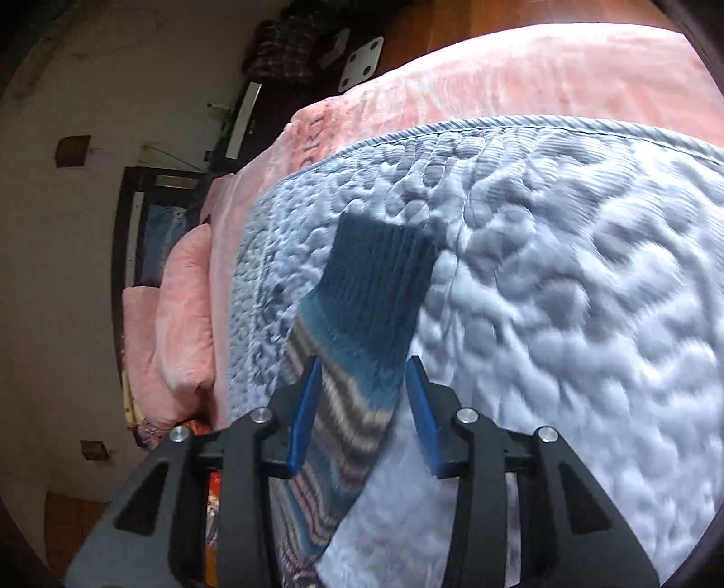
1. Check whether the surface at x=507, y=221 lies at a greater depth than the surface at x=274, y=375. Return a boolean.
false
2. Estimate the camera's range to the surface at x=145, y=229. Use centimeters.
114.7 centimeters from the camera.
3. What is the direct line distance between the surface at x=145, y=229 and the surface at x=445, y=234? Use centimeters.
Estimated: 165.4 centimeters.
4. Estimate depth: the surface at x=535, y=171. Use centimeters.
Roughly 8.5 centimeters.
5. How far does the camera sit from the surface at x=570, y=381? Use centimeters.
Estimated at 7.3 centimeters.
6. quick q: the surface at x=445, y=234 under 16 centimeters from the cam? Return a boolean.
true
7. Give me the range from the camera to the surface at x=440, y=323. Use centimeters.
The depth is 12.1 centimeters.
